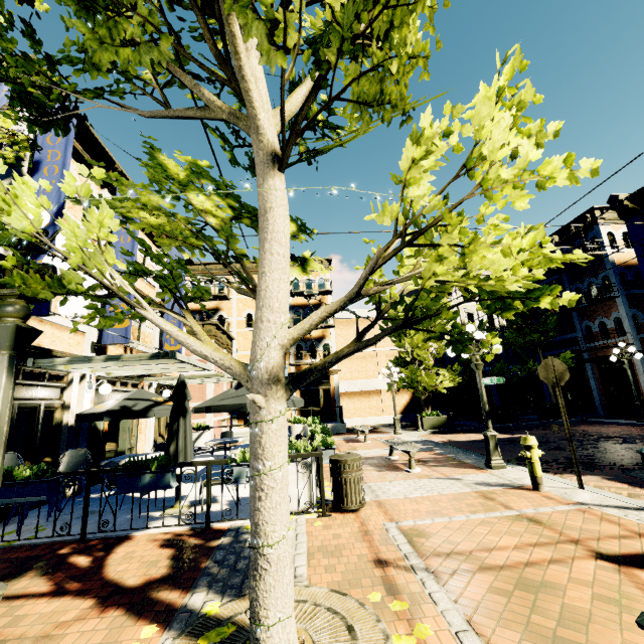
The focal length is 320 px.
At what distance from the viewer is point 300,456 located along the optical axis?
18.7ft

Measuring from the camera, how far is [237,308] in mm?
23547

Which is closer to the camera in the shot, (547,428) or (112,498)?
(112,498)

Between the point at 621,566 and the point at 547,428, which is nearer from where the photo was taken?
the point at 621,566

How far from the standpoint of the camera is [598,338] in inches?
761

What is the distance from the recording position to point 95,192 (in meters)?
9.70

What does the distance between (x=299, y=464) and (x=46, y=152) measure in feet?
28.0

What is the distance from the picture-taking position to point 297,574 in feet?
12.1

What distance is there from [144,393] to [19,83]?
7239 millimetres

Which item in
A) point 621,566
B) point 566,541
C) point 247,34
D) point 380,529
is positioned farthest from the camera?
point 380,529

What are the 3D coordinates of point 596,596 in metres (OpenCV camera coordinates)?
(2.54, 2.54, 2.99)

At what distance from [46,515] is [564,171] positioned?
9.91 meters

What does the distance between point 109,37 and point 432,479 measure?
8.72m

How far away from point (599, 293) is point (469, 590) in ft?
73.1

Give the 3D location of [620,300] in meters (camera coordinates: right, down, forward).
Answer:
(16.42, -1.19, 17.72)

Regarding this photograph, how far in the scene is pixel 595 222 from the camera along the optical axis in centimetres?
1892

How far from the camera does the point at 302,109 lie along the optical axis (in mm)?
2625

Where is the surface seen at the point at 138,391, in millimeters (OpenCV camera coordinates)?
(-5008, 1907, 8781)

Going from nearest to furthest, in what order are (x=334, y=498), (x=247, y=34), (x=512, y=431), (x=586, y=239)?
(x=247, y=34) → (x=334, y=498) → (x=512, y=431) → (x=586, y=239)

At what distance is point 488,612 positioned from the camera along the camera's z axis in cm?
288

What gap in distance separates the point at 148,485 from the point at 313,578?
314 cm

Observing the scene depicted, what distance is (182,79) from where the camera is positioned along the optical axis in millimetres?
2789

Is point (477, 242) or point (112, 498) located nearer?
point (477, 242)
